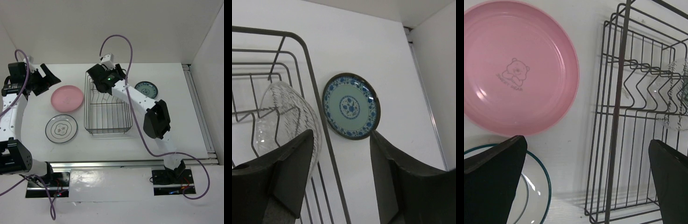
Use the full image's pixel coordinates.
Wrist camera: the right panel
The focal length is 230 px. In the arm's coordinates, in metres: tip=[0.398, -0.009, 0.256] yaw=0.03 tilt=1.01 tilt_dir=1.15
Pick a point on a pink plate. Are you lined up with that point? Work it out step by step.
Pink plate: at (509, 68)
Going straight down, the gripper lands at: (503, 125)
Offset right in the image ≈ 0.009 m
Offset up in the image ≈ 0.086 m
Image right, in the arm's axes = (cos(yaw), sin(yaw)) = (cos(0.03), sin(0.03)) = (1.000, 0.030)
Image up, in the arm's axes = (-sin(yaw), cos(yaw)) = (-0.030, 1.000)
Move = offset right × image right + offset up × image up = 0.009 × (1.000, 0.030) + 0.086 × (-0.030, 1.000) = (0.006, 0.086) m
Goal = tip + move = (0.398, -0.009) + (0.006, 0.086) = (0.404, 0.077) m
Distance to move = √(0.006² + 0.086²) = 0.086 m
Lined up (within 0.02 m)? 0.086 ≥ 0.02, so no
